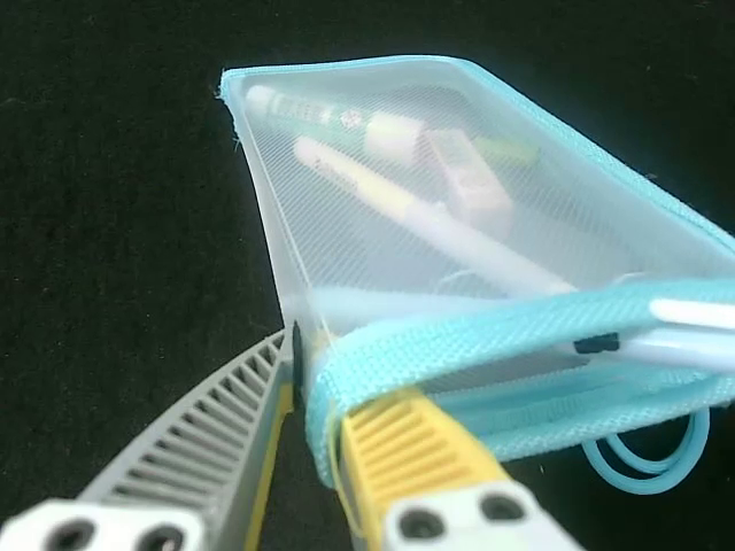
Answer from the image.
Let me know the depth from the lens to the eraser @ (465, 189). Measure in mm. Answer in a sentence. The estimated depth of the eraser @ (465, 189) from the camera is 229 millimeters.
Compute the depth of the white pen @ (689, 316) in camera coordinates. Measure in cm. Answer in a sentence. The depth of the white pen @ (689, 316) is 12.0 centimeters.
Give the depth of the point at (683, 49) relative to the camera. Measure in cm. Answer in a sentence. Relative to the camera, the point at (683, 49) sits at a depth of 30.1 centimeters.
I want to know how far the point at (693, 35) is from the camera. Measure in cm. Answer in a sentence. The distance from the camera to the point at (693, 35) is 30.5 centimeters.
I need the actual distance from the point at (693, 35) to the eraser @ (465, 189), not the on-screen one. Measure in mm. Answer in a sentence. A string stretched from the point at (693, 35) to the eraser @ (465, 189) would measure 197 millimeters.
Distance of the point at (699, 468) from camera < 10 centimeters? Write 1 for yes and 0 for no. 0
